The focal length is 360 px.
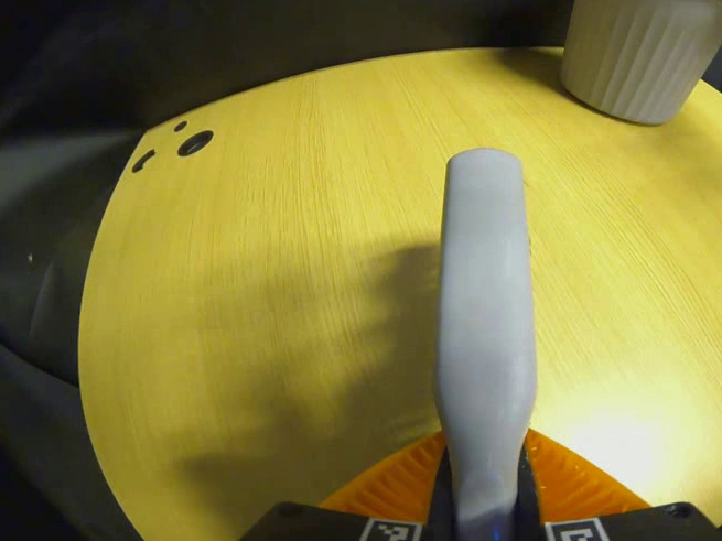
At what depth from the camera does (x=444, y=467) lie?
0.104 metres

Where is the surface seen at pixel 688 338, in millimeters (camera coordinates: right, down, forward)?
(222, 57, 162)

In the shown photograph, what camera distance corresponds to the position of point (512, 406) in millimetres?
92

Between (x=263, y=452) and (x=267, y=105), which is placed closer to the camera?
(x=263, y=452)

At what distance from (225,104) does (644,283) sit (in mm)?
591

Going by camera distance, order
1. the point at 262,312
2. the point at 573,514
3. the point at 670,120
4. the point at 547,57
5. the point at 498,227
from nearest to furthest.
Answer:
1. the point at 573,514
2. the point at 498,227
3. the point at 262,312
4. the point at 670,120
5. the point at 547,57

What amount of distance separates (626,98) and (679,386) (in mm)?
354

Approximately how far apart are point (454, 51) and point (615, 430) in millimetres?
604

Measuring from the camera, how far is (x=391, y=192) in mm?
290

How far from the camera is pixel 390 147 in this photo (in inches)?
12.86

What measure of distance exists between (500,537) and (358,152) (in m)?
0.342

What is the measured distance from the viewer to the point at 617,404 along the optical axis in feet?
0.514

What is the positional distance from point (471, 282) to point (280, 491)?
190 millimetres

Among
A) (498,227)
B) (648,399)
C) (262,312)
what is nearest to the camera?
(498,227)

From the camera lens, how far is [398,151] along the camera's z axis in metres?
0.320

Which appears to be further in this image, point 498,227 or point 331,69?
point 331,69

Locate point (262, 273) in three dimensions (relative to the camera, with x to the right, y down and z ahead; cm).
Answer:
(-7.8, 0.3, 26.9)

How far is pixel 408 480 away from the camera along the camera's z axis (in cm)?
9.8

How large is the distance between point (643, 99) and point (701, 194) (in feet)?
0.475

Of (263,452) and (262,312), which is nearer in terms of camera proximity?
(263,452)

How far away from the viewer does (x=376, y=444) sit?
185 mm

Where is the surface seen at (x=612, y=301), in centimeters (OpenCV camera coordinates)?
(16.8, 2.5, 19.4)

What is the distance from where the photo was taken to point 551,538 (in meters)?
0.052
